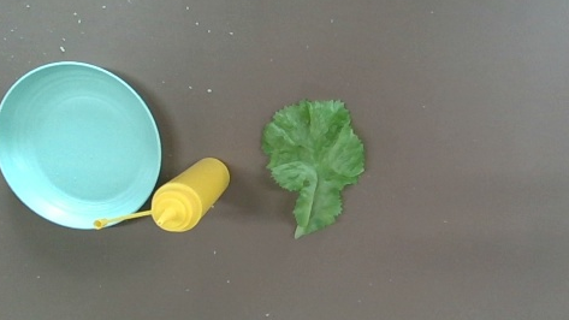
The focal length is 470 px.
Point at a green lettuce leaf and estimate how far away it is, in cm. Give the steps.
Location: (312, 146)
Edges: (295, 105), (338, 214)
Size in pixels = √((338 − 295)² + (214 − 105)²) = 117 px
True size ≈ 14.1 cm
Depth = focal length × true size ÷ size in pixels = 470 × 14.1 ÷ 117 = 56.6 cm
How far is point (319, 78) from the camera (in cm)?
54.2
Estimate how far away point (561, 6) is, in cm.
51.8
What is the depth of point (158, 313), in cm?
60.8
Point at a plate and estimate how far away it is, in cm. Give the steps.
Location: (76, 131)
Edges: (45, 65), (106, 216)
Size in pixels = √((106 − 45)² + (216 − 65)²) = 163 px
True size ≈ 18.8 cm
Depth = focal length × true size ÷ size in pixels = 470 × 18.8 ÷ 163 = 54.2 cm
